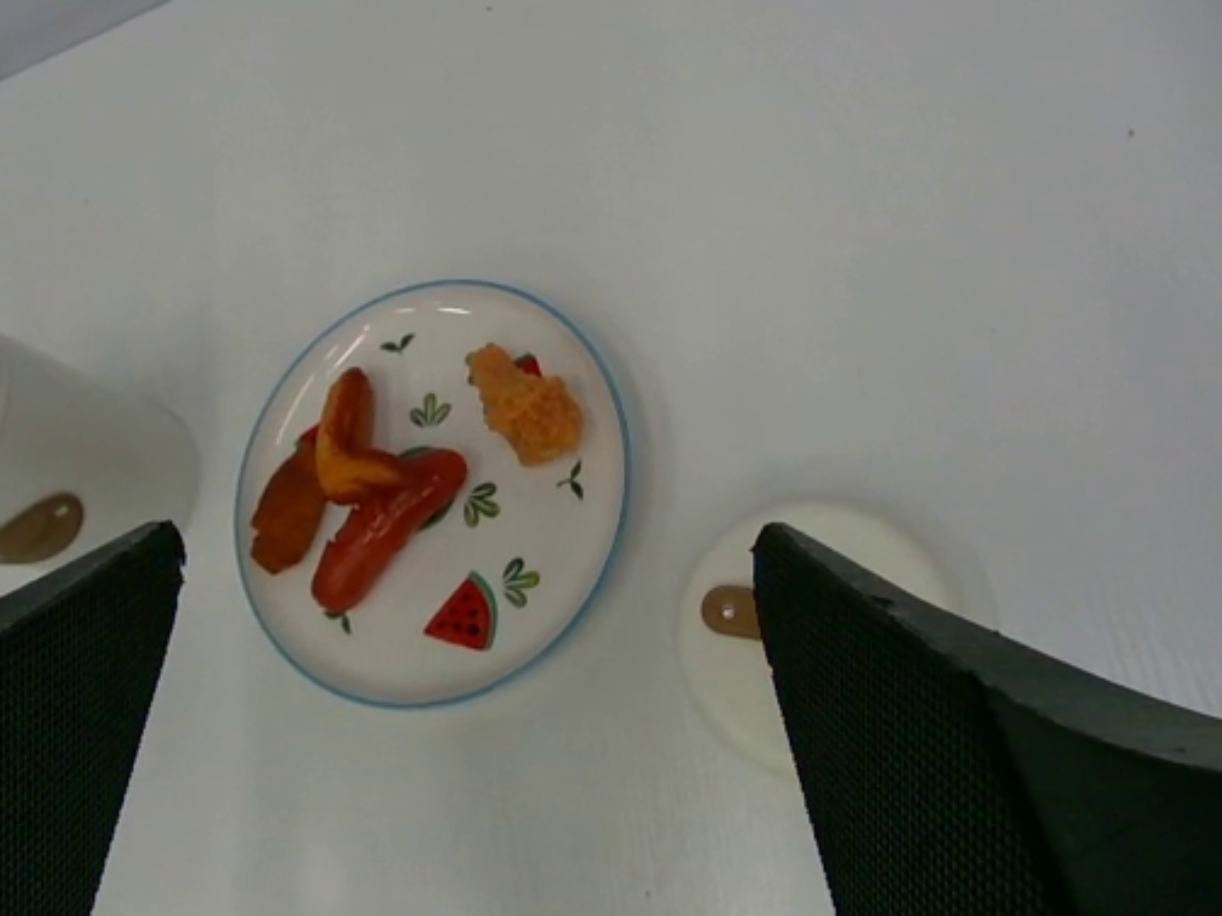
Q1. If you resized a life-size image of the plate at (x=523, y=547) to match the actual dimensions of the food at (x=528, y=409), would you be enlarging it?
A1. No

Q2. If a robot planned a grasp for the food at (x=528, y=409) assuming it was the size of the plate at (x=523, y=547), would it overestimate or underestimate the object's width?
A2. Overestimate

